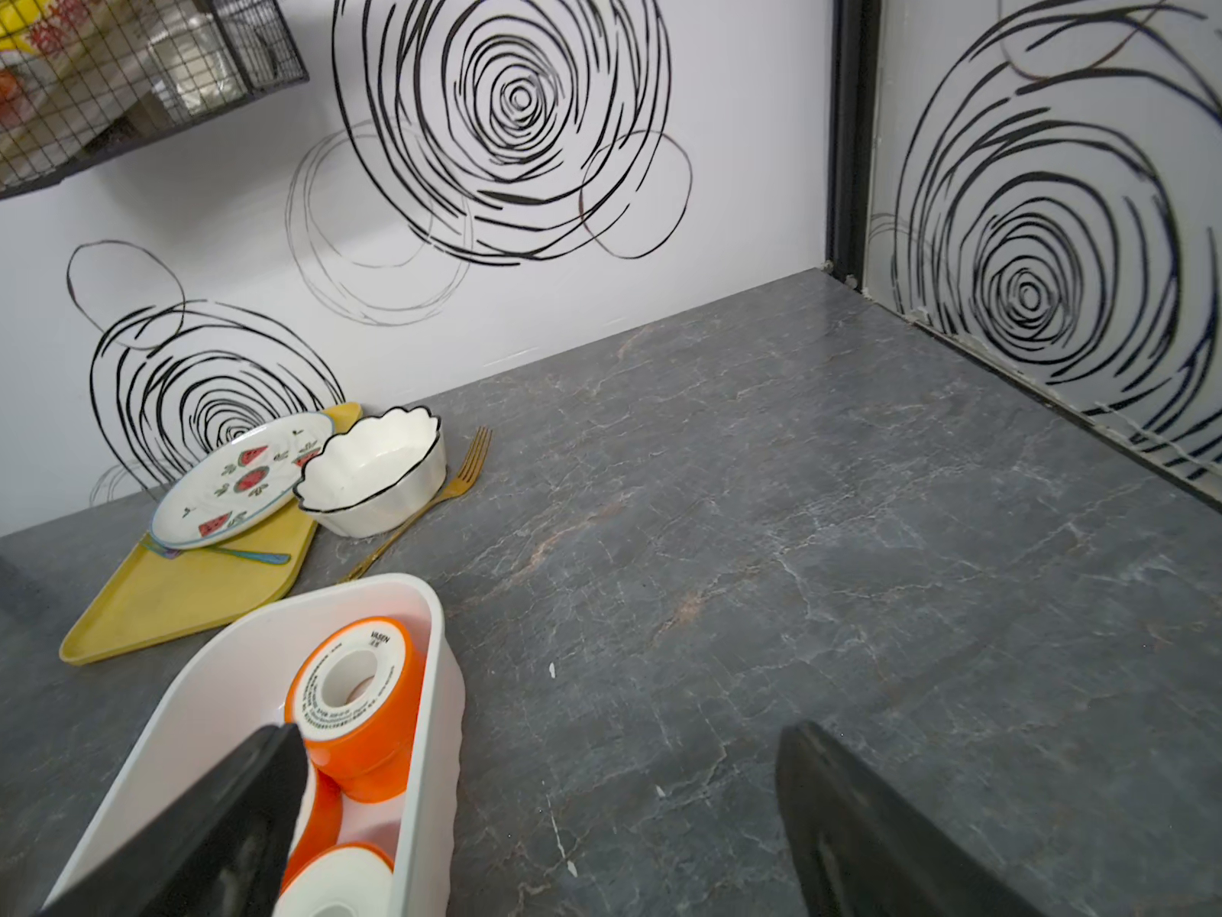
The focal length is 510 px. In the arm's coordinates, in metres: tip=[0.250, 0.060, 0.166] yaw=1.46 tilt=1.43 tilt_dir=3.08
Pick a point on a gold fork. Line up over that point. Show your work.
Gold fork: at (459, 485)
Going straight down, the gripper lands: below the picture
Offset right in the picture ≈ -0.130 m
Offset up in the picture ≈ 0.312 m
Picture right, in the arm's axes = (cos(yaw), sin(yaw)) = (cos(1.46), sin(1.46)) = (0.111, 0.994)
Picture up, in the arm's axes = (-sin(yaw), cos(yaw)) = (-0.994, 0.111)
Move = offset right · picture right + offset up · picture up = -0.130 · (0.111, 0.994) + 0.312 · (-0.994, 0.111) = (-0.325, -0.095) m
New position = tip + move = (0.250, 0.060) + (-0.325, -0.095) = (-0.075, -0.035) m
Distance to move = √((-0.325)² + (-0.095)²) = 0.339 m
Already lined up (within 0.02 m)? 0.339 ≥ 0.02, so no
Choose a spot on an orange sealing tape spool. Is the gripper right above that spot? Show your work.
Orange sealing tape spool: at (352, 701)
Going straight down, the gripper lands: below the picture
Offset right in the picture ≈ -0.143 m
Offset up in the picture ≈ 0.101 m
Picture right, in the arm's axes = (cos(yaw), sin(yaw)) = (cos(1.46), sin(1.46)) = (0.111, 0.994)
Picture up, in the arm's axes = (-sin(yaw), cos(yaw)) = (-0.994, 0.111)
Move = offset right · picture right + offset up · picture up = -0.143 · (0.111, 0.994) + 0.101 · (-0.994, 0.111) = (-0.116, -0.131) m
New position = tip + move = (0.250, 0.060) + (-0.116, -0.131) = (0.134, -0.071) m
Distance to move = √((-0.116)² + (-0.131)²) = 0.175 m
Lined up (within 0.02 m)? 0.175 ≥ 0.02, so no
